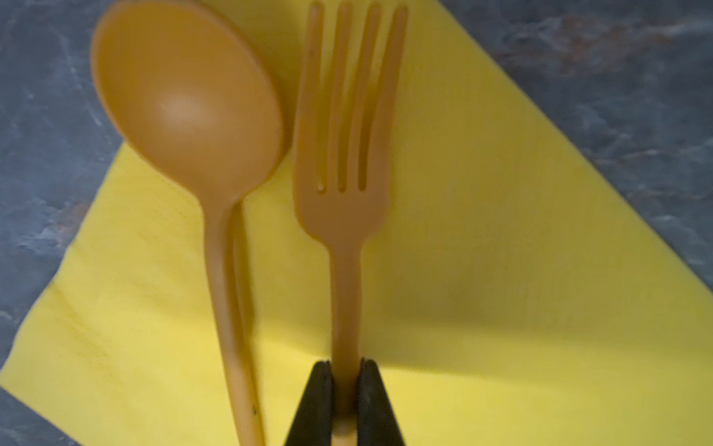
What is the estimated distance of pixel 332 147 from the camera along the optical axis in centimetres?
7.5

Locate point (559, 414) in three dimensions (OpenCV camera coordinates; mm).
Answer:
(60, 52, 106)

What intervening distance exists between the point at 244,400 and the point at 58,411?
0.279ft

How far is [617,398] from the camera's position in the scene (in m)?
0.102

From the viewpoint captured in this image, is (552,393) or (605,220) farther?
(552,393)

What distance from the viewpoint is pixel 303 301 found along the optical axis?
0.100 m

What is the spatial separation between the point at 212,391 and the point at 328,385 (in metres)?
0.059

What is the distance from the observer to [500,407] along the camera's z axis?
10.8 cm

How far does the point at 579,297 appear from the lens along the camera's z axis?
0.294 ft

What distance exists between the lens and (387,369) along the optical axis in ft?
0.350

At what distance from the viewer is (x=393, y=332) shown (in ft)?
0.330

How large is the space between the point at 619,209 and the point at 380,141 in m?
0.057

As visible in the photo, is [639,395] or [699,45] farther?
[639,395]

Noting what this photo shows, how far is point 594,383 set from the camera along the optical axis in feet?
0.329

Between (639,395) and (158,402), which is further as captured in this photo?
(158,402)

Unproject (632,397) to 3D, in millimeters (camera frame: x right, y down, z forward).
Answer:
(77, 45, 101)

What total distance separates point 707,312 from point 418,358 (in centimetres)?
7.2
